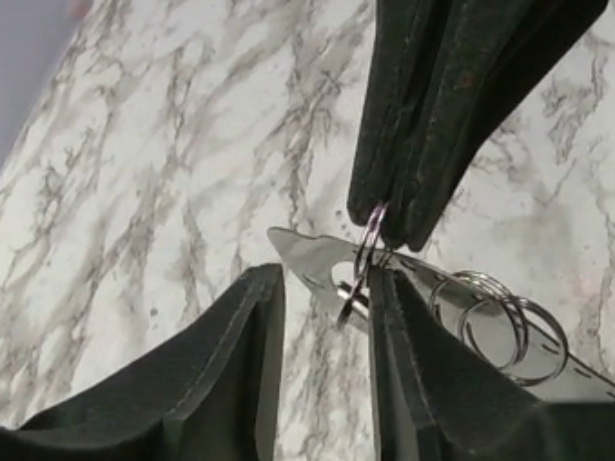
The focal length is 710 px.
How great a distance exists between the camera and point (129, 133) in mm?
703

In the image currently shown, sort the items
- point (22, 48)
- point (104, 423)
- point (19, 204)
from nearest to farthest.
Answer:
point (104, 423) < point (19, 204) < point (22, 48)

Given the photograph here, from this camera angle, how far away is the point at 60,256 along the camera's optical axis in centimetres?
66.0

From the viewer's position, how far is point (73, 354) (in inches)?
23.18

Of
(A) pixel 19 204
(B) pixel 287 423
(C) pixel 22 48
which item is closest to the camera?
(B) pixel 287 423

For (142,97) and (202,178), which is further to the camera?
(142,97)

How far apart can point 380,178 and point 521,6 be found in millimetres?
43

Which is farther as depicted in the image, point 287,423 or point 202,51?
point 202,51

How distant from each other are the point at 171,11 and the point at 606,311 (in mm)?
573

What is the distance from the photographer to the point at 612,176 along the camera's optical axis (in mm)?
435

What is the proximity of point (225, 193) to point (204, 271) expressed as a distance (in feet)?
0.235

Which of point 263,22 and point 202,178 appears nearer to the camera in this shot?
point 202,178

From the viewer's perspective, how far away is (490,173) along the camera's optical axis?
480 mm

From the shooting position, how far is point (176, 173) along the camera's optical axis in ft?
2.096

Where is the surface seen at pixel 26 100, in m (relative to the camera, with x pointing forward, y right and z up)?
(0.820, -0.317, 0.148)

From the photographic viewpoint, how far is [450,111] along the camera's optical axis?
0.131 m

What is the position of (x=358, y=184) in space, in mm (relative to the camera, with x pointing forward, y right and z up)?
(145, 10, 10)

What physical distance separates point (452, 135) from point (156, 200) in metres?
0.524

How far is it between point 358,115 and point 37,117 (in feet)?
1.364

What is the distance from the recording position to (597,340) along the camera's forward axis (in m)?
0.393

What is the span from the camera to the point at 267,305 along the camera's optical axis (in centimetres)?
12.5

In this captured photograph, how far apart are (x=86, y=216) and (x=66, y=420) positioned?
24.58 inches

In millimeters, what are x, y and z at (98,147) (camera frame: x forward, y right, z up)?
(715, -205, 83)
